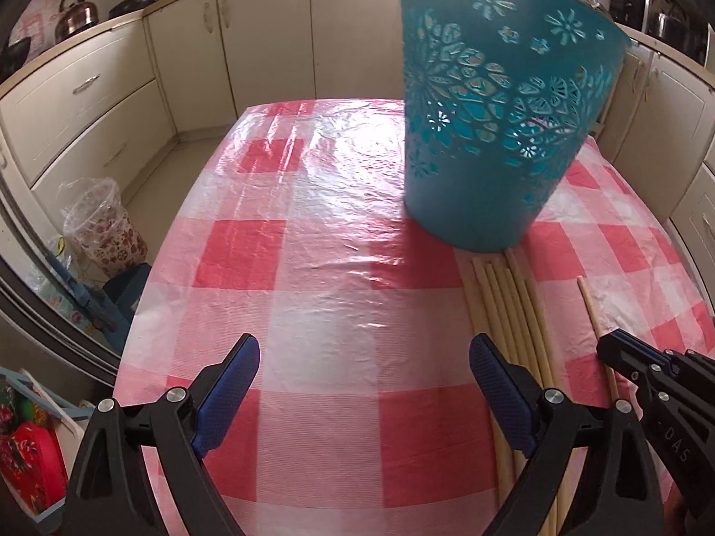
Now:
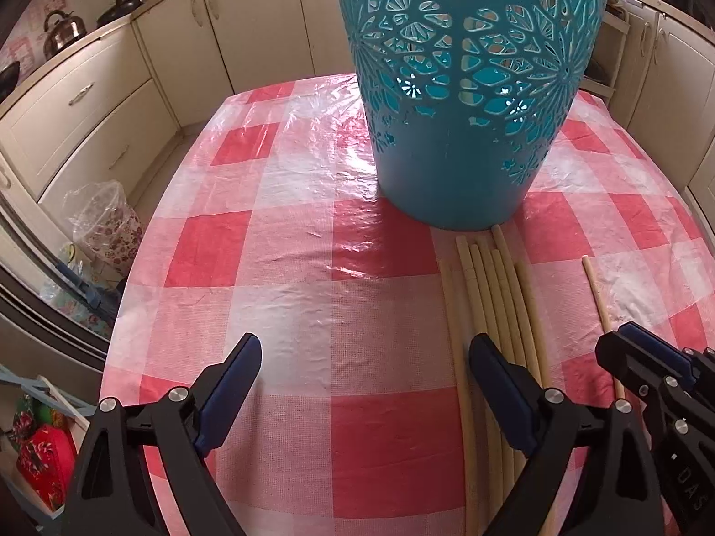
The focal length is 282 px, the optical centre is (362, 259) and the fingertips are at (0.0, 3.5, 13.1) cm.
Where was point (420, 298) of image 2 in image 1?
[450, 307]
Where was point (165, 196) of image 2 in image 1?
[189, 196]
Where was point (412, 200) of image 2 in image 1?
[440, 223]
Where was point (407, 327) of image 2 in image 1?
[441, 332]
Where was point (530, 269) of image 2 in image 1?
[536, 286]
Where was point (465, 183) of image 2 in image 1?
[491, 211]
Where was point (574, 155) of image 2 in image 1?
[568, 190]
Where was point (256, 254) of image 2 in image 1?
[294, 261]
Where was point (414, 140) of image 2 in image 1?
[455, 172]
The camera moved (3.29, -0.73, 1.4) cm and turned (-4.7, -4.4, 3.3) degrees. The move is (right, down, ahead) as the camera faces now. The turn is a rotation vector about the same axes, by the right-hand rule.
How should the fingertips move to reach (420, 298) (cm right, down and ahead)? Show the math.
In image 1: (450, 307)
Lens distortion: small
With the camera's turn undone = (450, 307) rotated by (4.7, 4.4, -3.3) degrees = (475, 279)
Disparity in x = 475 - 420 = 55 px
Pixels from centre = 475 - 362 = 113 px
Depth = (focal length * move right - pixels from centre * move ahead) / disparity = (282 * 3.29 - 113 * 1.4) / 55 = (927.78 - 158.2) / 55 = 769.58 / 55 = 14.0 cm
Right of the camera = (x - centre x) * depth / focal length = (420 - 362) * 14.0 / 282 = 2.9 cm
Down from the camera = (y - centre y) * depth / focal length = (298 - 259) * 14.0 / 282 = 1.9 cm
From the fingertips = (right, down, depth) - fingertips = (2.9, 1.9, 14.0) - (0.0, 3.5, 13.1) = (2.9, -1.6, 0.9) cm
Between the fingers? maybe
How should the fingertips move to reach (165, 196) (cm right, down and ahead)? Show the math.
In image 1: (189, 196)
Lens distortion: too large to triangulate
Estimated depth ~ 18.3 cm
Right of the camera ~ -16.0 cm
Down from the camera ~ -5.2 cm
From the fingertips = (right, down, depth) - fingertips = (-16.0, -5.2, 18.3) - (0.0, 3.5, 13.1) = (-16.0, -8.7, 5.2) cm
Between the fingers? no
